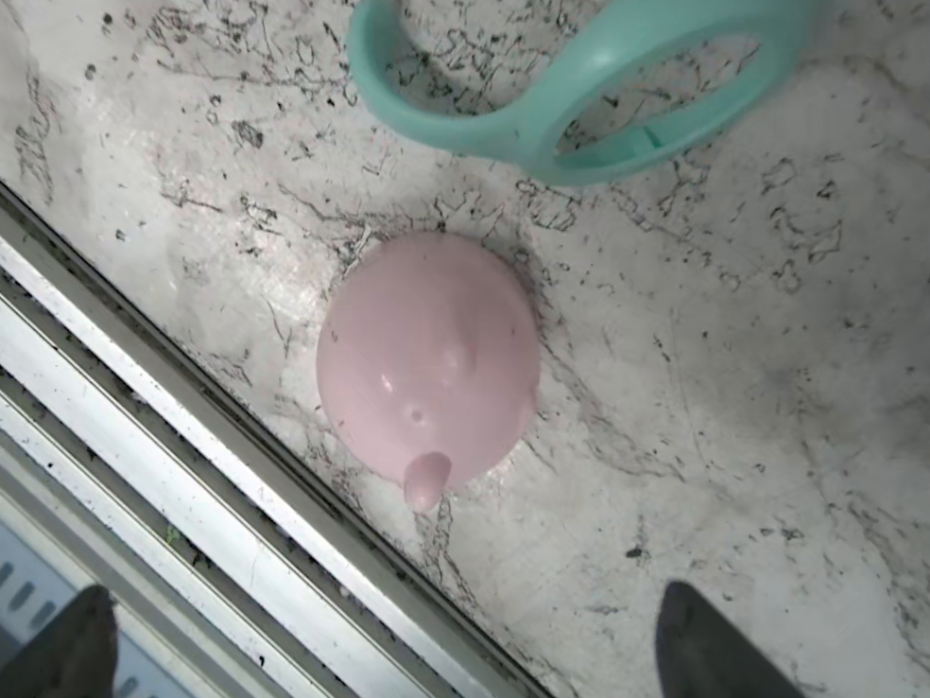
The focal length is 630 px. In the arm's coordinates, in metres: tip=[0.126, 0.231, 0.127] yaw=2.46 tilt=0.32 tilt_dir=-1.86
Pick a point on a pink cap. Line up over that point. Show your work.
Pink cap: at (429, 367)
Where the gripper would land: (425, 433)
Gap right in the image ~ 0.000 m
Gap up in the image ~ 0.017 m
Image right, in the arm's axes = (cos(yaw), sin(yaw)) = (cos(2.46), sin(2.46)) = (-0.777, 0.630)
Image up, in the arm's axes = (-sin(yaw), cos(yaw)) = (-0.630, -0.777)
Move = gap right * image right + gap up * image up = 0.000 * (-0.777, 0.630) + 0.017 * (-0.630, -0.777) = (-0.011, -0.013) m
Target = tip + move = (0.126, 0.231) + (-0.011, -0.013) = (0.115, 0.218) m
Distance to move = sqrt((-0.011)**2 + (-0.013)**2) = 0.017 m
Lined up before the move (within 0.02 m)? 0.017 < 0.02, so yes
